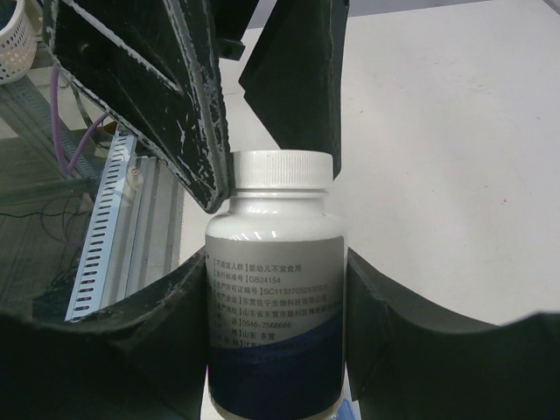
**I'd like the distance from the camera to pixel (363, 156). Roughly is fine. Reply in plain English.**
From the lens, pixel (363, 156) is about 48cm away.

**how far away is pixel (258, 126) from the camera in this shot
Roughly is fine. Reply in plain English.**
The depth of pixel (258, 126) is 53cm.

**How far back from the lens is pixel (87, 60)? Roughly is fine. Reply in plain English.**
From the lens, pixel (87, 60) is about 12cm away.

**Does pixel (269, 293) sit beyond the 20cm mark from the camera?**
No

